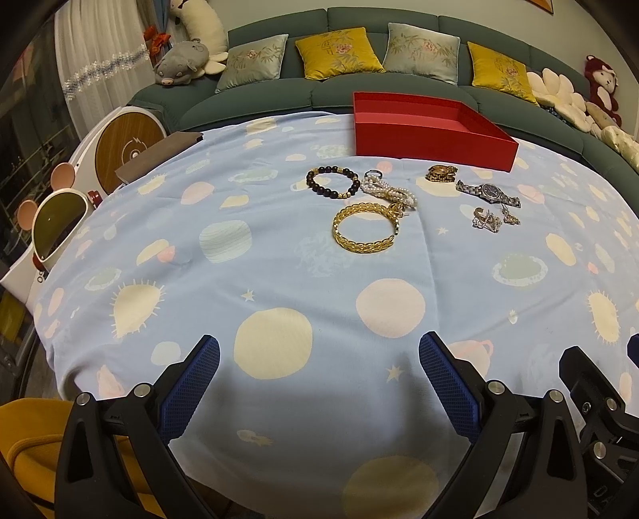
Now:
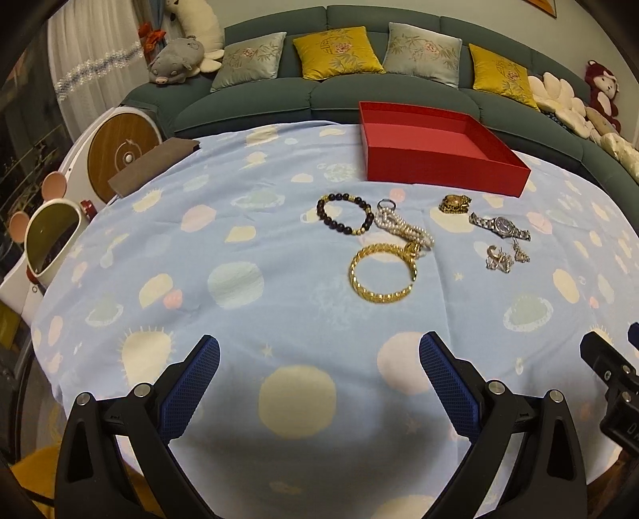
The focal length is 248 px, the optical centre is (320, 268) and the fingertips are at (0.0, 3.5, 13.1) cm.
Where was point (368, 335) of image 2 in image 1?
[348, 280]
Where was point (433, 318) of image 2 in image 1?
[416, 267]
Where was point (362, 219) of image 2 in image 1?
[349, 185]
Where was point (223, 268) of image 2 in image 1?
[215, 226]
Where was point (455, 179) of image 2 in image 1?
[443, 153]
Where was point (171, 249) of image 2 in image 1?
[170, 220]
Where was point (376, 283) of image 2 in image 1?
[358, 236]
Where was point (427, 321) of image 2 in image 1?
[409, 270]
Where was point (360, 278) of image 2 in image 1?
[343, 232]
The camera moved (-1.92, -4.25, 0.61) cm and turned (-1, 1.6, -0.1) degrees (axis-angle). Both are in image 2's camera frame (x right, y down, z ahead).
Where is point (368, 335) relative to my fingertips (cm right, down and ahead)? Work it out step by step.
Match in image 1: (348, 280)
Lens distortion: small
Corrected for the turn = (348, 280) rotated by (1, -1.6, 0.1) degrees = (341, 276)
Shift in y = 276 − 335 = -59 px
Pixels from centre = 276 − 268 = 8 px
Depth = (focal length × move down − pixels from centre × move ahead) / shift = (248 × (-4.25) − 8 × 0.61) / (-59) = (-1054 − 4.88) / (-59) = -1058.88 / (-59) = 17.9 cm
Right of the camera ≈ 3.5 cm
Down from the camera ≈ 5.0 cm
Offset = (right, down, depth) − fingertips = (3.5, 5.0, 17.9) − (0.0, 3.5, 13.1) = (3.5, 1.5, 4.8) cm
If I closed now, would that point be between the fingertips? no
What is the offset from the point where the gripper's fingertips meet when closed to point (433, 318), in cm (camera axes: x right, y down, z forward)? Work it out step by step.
Match in image 1: (416, 267)
Lens distortion: too large to triangulate
Depth ≈ 17.4 cm
Right of the camera ≈ 8.6 cm
Down from the camera ≈ 3.8 cm
Offset = (right, down, depth) − fingertips = (8.6, 3.8, 17.4) − (0.0, 3.5, 13.1) = (8.6, 0.3, 4.3) cm
If I closed now, would that point be between the fingertips? no
